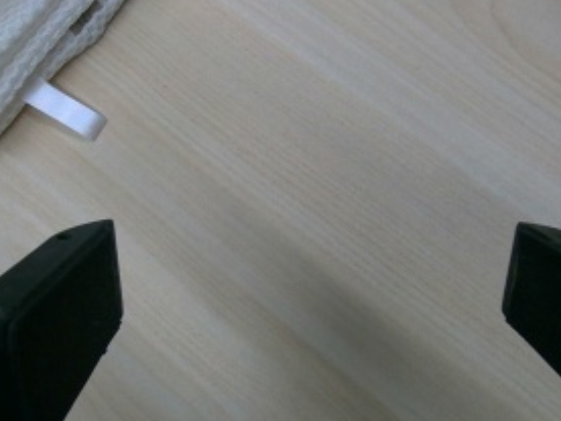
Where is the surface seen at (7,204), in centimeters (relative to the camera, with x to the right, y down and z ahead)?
(-10.7, -0.2, 17.0)

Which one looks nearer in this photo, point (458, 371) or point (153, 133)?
point (458, 371)

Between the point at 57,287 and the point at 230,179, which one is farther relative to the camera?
the point at 230,179

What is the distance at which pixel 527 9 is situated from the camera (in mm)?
166

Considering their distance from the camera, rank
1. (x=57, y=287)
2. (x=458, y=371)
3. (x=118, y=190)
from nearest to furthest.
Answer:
(x=57, y=287), (x=458, y=371), (x=118, y=190)

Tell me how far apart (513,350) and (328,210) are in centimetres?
7.7

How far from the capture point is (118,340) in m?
0.157

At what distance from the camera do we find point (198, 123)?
169mm

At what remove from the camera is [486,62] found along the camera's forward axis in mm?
164

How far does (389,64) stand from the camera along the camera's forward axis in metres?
0.167

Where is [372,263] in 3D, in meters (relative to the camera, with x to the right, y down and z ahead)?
(0.032, 0.018, 0.155)

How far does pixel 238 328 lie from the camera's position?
0.155 meters

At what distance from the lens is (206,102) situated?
0.170 m

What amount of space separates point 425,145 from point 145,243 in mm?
109

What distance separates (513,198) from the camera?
15.5 centimetres

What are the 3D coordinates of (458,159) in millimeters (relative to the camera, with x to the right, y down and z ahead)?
(63, -18, 159)

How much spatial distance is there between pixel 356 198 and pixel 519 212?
0.183 ft

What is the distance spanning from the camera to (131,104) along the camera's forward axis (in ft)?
0.567

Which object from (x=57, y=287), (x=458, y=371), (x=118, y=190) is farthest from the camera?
(x=118, y=190)

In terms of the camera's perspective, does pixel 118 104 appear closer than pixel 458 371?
No

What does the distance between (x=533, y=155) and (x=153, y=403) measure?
0.159m

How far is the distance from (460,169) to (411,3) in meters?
0.068

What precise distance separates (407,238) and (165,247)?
3.42 inches
